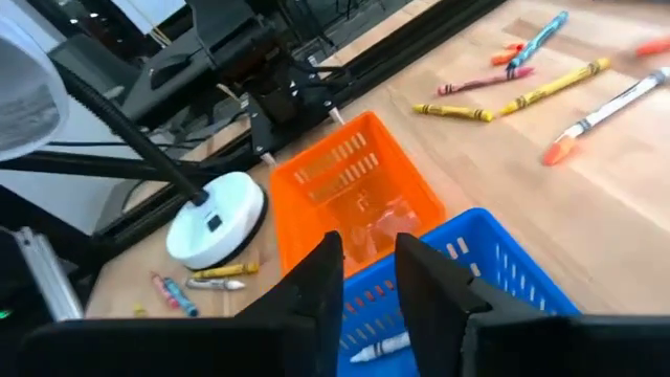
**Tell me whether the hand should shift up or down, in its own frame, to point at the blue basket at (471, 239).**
Down.

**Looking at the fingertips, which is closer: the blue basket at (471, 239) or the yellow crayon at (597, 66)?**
The blue basket.

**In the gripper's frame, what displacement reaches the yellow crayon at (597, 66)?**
Right: 8.0 inches, then up: 2.1 inches, then forward: 8.0 inches.

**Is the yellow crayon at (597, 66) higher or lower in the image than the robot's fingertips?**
Higher.

